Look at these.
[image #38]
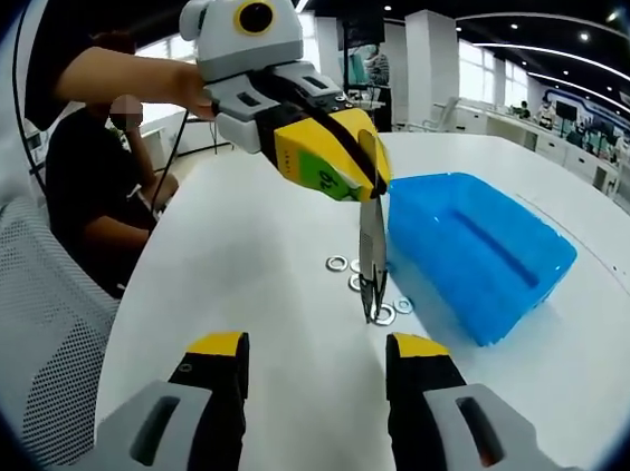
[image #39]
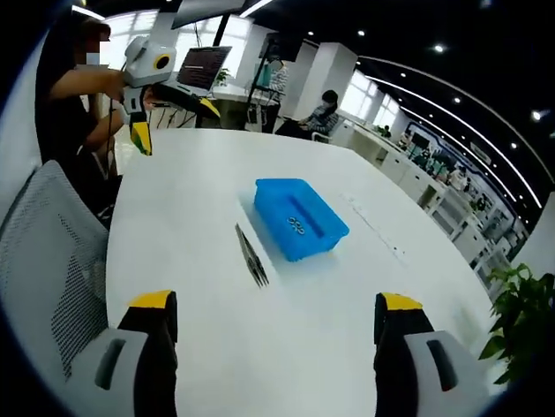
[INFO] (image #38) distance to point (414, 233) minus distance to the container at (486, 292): 7.3 cm
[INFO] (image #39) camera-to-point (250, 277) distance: 24.9 cm
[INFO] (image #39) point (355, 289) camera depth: 28.2 cm
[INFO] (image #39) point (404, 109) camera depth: 497.2 cm
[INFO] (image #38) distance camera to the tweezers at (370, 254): 11.7 cm
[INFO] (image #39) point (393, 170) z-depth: 224.7 cm
